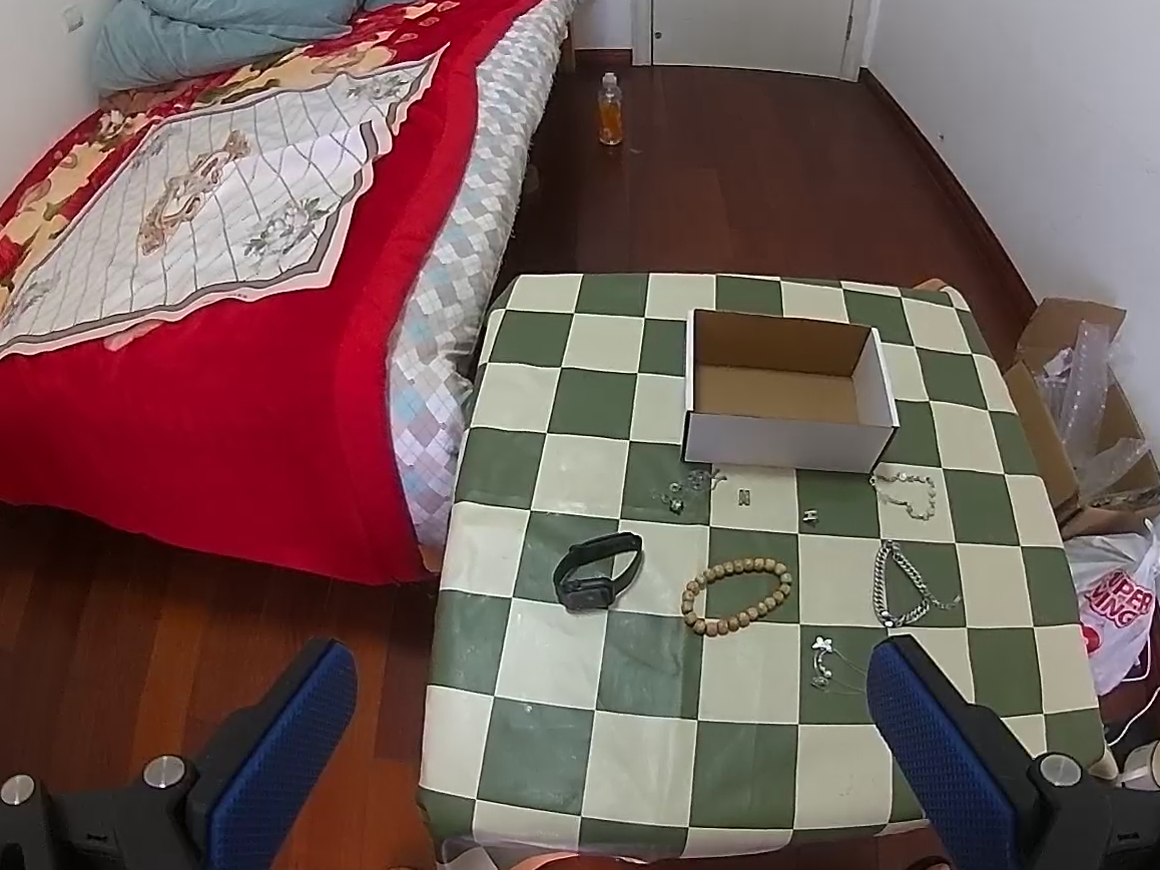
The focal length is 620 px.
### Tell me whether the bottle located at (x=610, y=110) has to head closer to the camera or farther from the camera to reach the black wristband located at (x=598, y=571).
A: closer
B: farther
A: closer

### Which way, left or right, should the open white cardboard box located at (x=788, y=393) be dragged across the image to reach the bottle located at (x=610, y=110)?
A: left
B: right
A: left

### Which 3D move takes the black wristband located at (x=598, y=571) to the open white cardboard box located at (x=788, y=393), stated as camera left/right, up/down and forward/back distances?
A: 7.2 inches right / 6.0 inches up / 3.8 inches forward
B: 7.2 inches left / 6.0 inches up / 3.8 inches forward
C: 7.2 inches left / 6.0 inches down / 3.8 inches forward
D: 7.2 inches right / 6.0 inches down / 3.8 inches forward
A: 7.2 inches right / 6.0 inches up / 3.8 inches forward

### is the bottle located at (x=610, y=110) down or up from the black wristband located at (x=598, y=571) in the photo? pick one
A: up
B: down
A: up

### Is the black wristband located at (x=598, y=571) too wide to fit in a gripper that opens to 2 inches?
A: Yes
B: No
A: Yes

